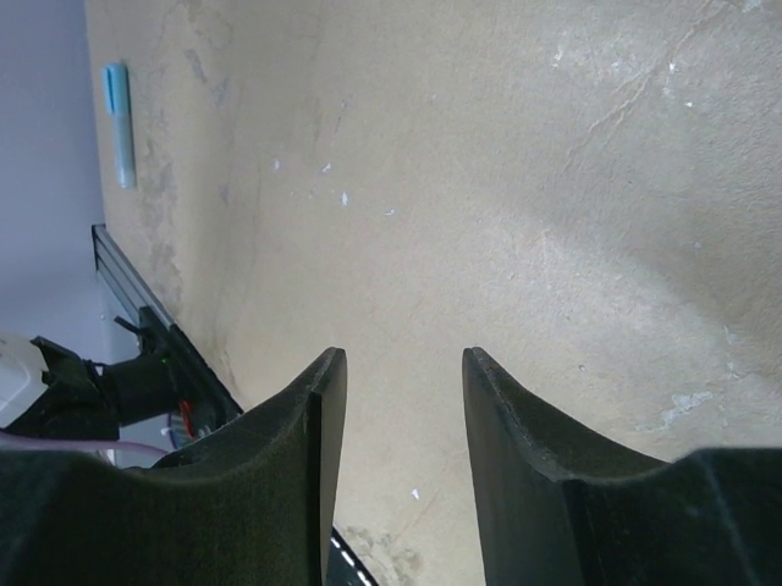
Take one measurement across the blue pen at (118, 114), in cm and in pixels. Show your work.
Physical size ≈ 11.9 cm
Edge pixels: (114, 63), (125, 188)
Size in pixels = sqrt((125 - 114)^2 + (188 - 63)^2) = 125 px
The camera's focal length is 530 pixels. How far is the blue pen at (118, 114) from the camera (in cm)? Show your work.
Depth = focal length * physical size / size in pixels = 530 * 11.9 / 125 = 50.5 cm
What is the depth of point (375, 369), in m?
0.294
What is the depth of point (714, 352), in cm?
16.0
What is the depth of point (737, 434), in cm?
16.0
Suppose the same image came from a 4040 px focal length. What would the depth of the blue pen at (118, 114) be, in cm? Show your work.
Depth = focal length * physical size / size in pixels = 4040 * 11.9 / 125 = 384.6 cm
